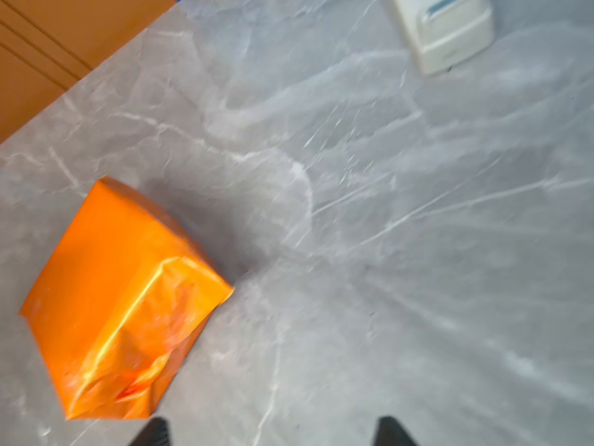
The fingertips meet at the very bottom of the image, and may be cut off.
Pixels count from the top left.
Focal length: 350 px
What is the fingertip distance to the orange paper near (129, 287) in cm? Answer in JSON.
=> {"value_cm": 18.6}
